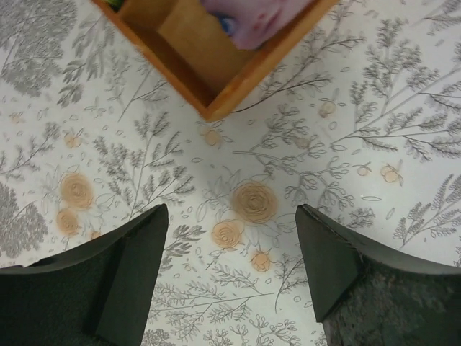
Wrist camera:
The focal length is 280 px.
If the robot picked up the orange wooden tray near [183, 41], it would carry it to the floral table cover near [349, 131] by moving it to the right in the frame.
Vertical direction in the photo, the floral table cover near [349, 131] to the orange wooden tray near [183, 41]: up.
